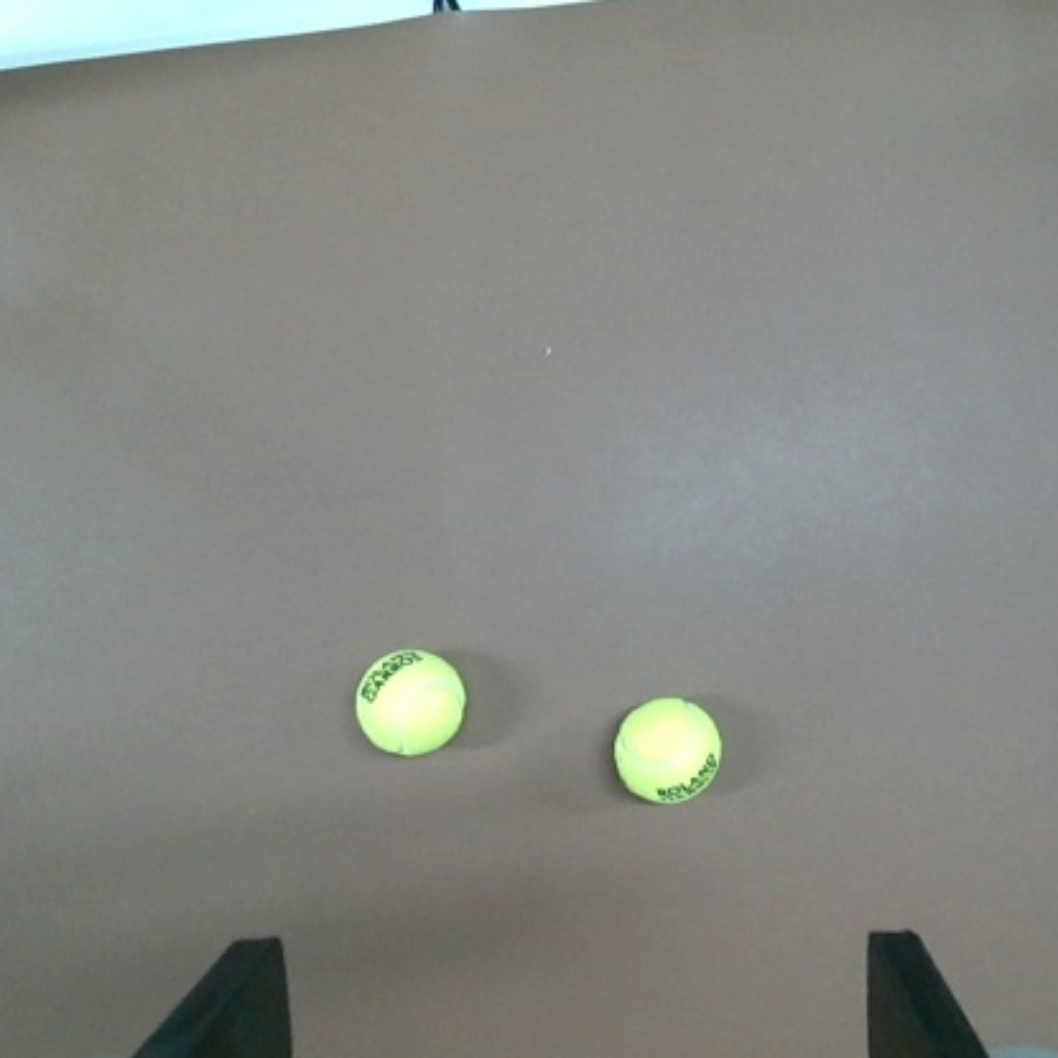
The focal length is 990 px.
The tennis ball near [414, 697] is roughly 6.6 cm across.
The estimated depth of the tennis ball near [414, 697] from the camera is 60.8 cm.
